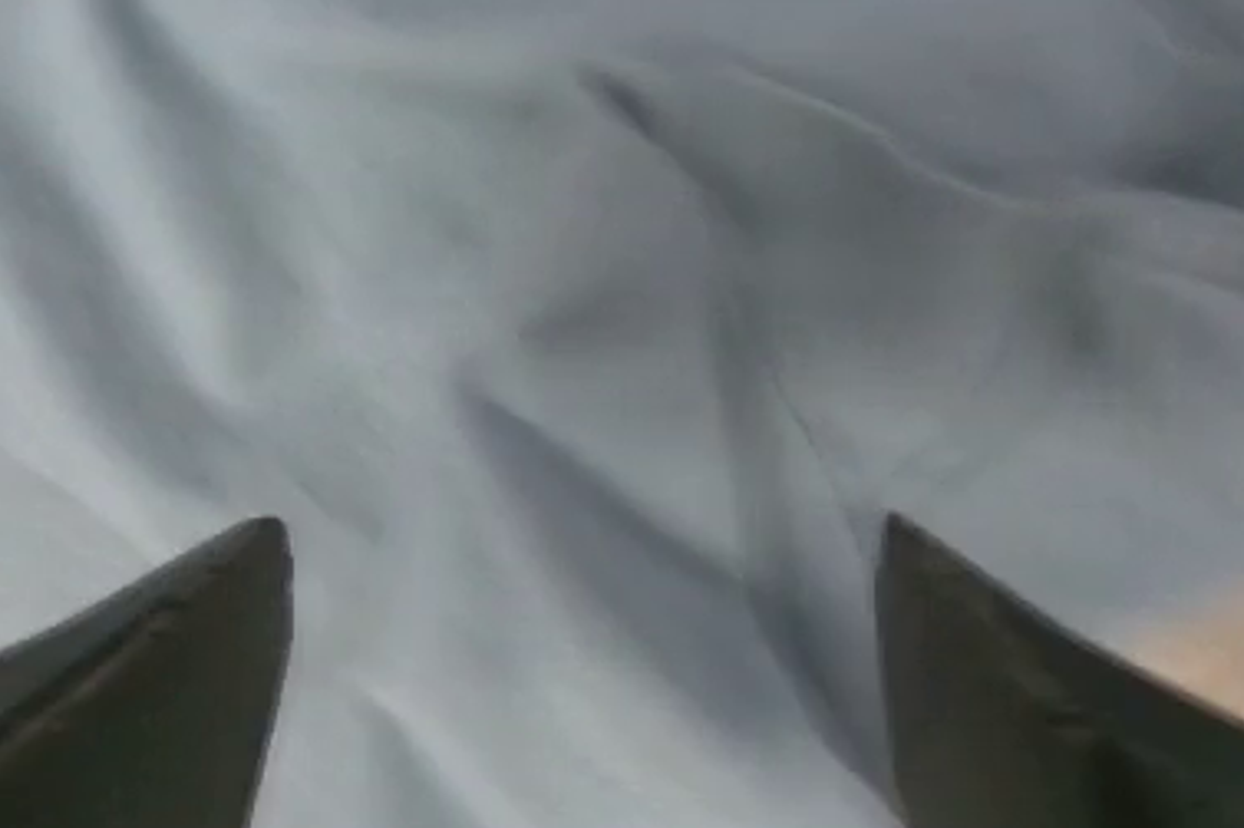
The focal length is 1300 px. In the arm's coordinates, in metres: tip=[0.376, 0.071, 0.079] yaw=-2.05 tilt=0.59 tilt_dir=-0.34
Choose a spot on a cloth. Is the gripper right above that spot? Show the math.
Cloth: at (572, 113)
Where the gripper would land: (634, 395)
Error right in the image ≈ -0.009 m
Error up in the image ≈ 0.045 m
Image right, in the arm's axes = (cos(yaw), sin(yaw)) = (cos(-2.05), sin(-2.05)) = (-0.461, -0.887)
Image up, in the arm's axes = (-sin(yaw), cos(yaw)) = (0.887, -0.461)
Move = error right × image right + error up × image up = -0.009 × (-0.461, -0.887) + 0.045 × (0.887, -0.461) = (0.044, -0.013) m
New position = tip + move = (0.376, 0.071) + (0.044, -0.013) = (0.420, 0.058) m
Length of the move = √(0.044² + (-0.013)²) = 0.046 m
Lined up (within 0.02 m)? 0.046 ≥ 0.02, so no
